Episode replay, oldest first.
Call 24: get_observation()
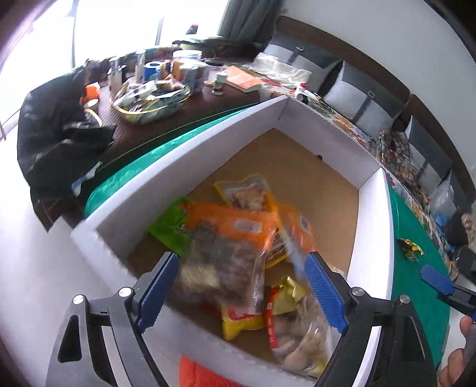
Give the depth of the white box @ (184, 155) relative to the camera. 192mm
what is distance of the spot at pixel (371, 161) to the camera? 369mm
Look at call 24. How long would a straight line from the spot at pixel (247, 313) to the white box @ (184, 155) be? 187mm
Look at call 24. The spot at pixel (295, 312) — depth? 174mm
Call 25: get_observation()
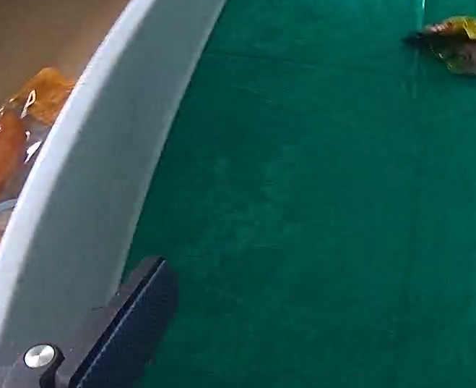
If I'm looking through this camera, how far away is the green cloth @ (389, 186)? 286mm
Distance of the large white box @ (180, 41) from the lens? 314mm
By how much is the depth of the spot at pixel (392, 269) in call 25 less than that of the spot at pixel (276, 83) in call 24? 741mm
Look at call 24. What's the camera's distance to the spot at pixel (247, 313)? 173mm
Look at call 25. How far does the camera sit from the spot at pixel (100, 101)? 216mm
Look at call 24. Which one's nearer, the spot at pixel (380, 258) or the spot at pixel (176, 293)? The spot at pixel (176, 293)
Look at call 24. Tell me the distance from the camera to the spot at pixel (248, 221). 220mm
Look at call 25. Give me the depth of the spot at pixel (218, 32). 381mm
